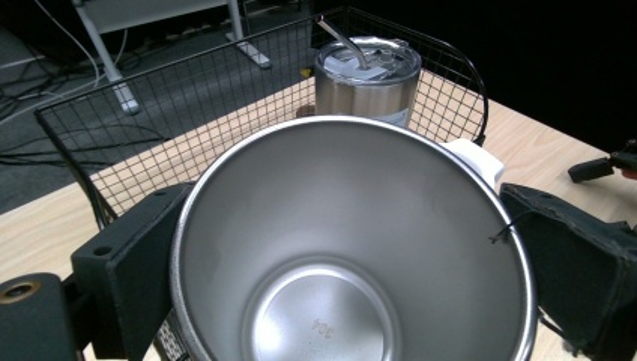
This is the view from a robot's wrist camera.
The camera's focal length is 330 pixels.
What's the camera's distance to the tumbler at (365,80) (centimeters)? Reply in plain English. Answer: The distance from the camera to the tumbler at (365,80) is 24.0 centimeters.
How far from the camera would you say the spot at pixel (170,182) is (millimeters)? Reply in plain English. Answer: The spot at pixel (170,182) lies at roughly 410 millimeters from the camera.
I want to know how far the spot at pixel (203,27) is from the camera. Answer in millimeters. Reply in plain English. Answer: Relative to the camera, the spot at pixel (203,27) sits at a depth of 2155 millimeters.
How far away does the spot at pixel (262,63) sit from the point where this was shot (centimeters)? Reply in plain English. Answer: The spot at pixel (262,63) sits 179.0 centimeters from the camera.
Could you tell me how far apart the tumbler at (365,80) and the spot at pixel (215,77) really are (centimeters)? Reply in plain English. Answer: Straight-line distance, the tumbler at (365,80) to the spot at pixel (215,77): 168.2 centimeters.
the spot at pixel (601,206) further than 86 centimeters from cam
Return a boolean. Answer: False
